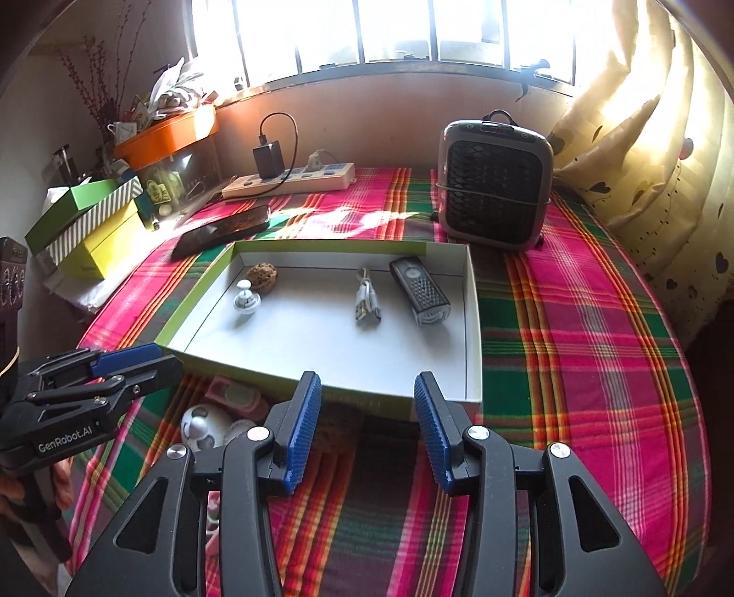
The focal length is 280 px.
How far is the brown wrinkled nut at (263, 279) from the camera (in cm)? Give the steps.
True span ≈ 2.8 cm
Opposite edges: (257, 264), (269, 292)
Span in the image = √((269 − 257)² + (292 − 264)²) = 30 px
Depth = focal length × true span / span in the image = 280 × 2.8 / 30 = 26.1 cm
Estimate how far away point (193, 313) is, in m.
0.227
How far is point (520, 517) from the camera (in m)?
0.110
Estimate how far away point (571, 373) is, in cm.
16.9
